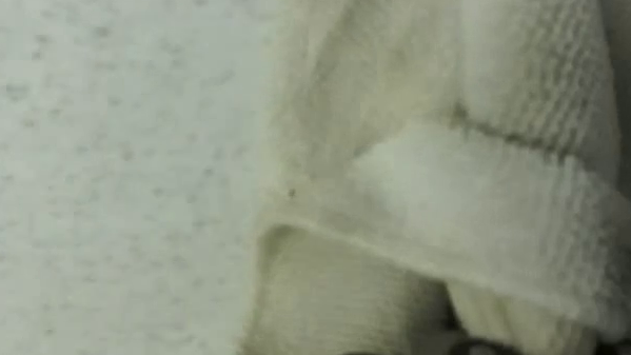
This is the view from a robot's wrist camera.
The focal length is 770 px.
1. Estimate how far point (298,278) lies from point (612,303) in the physical scene. Answer in centimeters.
Measured point to point, point (612,303) and point (298,278) are 7.3 cm apart.
2. What's the distance from my viewpoint to point (612,303), in centimeters?
The distance between the lens and point (612,303) is 12.6 cm.
3. Point (590,232) is how far from the camera, in centimeters?
Point (590,232) has a depth from the camera of 12.9 cm.
4. How far do you reckon point (253,129) is from point (388,64), in centimeters?
The straight-line distance between point (253,129) and point (388,64) is 3.3 cm.
